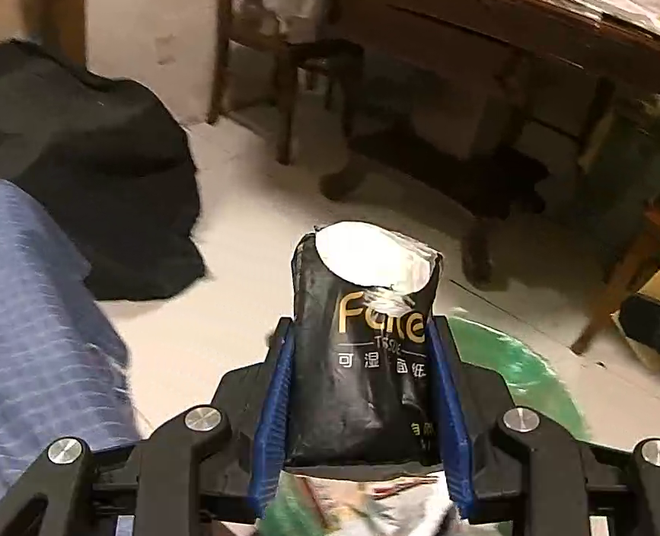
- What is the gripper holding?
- It is holding a black tissue packet between its two jaws.
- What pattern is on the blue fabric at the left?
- It has a grid of thin, light lines.
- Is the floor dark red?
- No, it's a pale, whitish color.
- What distance separates the black tissue packet seen at (364, 338) from the camera (cm)?
- 10.6 cm
- i need the depth for the spot seen at (525, 378)
(in cm)
- 36.7 cm
- I want to know how far point (524, 189) is from the camera. (in cm)
- 126.0 cm
